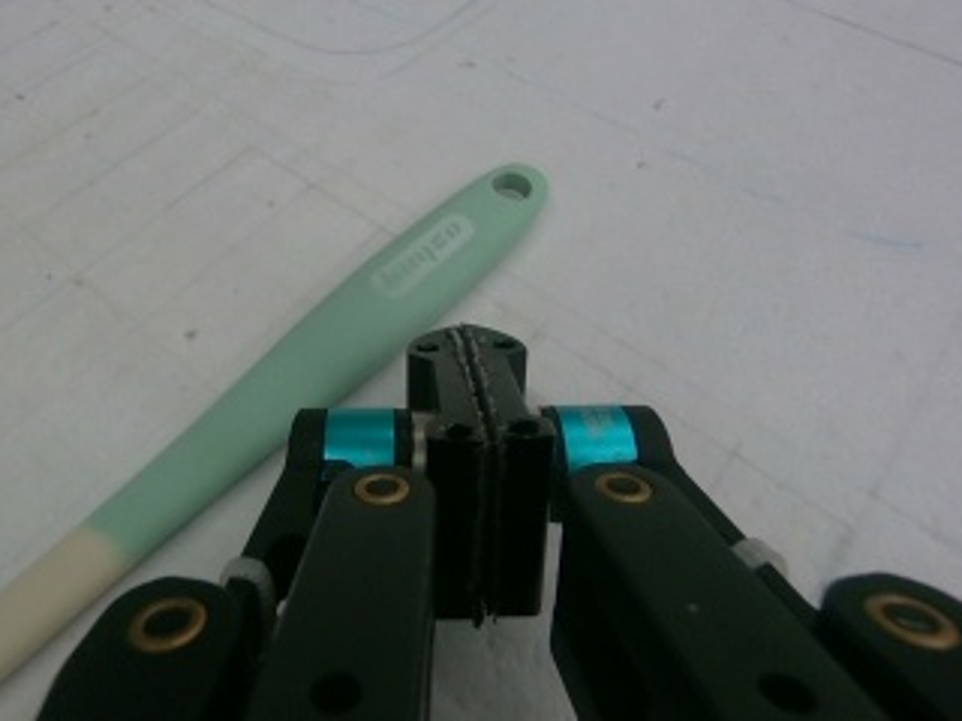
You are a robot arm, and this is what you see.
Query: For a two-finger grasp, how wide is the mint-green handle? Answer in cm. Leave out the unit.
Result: 1.5
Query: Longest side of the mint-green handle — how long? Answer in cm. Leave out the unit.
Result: 10.9
